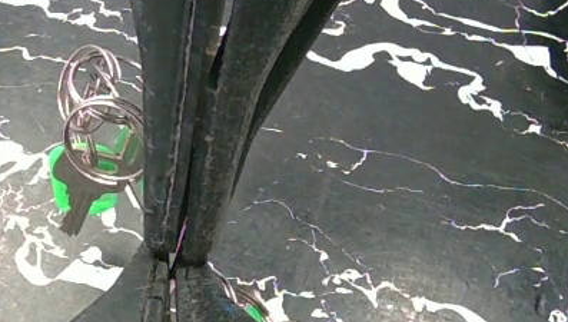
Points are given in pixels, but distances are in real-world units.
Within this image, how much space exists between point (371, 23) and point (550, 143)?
0.102 metres

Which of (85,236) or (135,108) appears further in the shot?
(135,108)

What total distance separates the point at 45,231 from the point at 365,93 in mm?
161

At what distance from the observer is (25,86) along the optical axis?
0.284 m

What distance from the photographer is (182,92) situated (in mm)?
102

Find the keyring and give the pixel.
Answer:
[255,314]

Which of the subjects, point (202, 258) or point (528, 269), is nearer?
point (202, 258)

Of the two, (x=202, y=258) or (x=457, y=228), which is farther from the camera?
(x=457, y=228)

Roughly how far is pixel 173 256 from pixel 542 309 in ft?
0.615

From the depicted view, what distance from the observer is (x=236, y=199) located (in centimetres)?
26.6

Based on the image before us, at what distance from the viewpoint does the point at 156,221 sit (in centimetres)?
11.6

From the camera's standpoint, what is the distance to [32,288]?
0.234 meters

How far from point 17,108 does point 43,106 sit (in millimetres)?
12

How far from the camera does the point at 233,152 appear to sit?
0.108 meters

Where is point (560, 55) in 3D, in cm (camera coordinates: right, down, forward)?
(13.4, -5.2, 33.3)

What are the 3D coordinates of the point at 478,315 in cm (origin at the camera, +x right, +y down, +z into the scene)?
(7.4, 6.0, 25.4)

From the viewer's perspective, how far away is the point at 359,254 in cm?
26.1

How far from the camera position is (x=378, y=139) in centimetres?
29.2
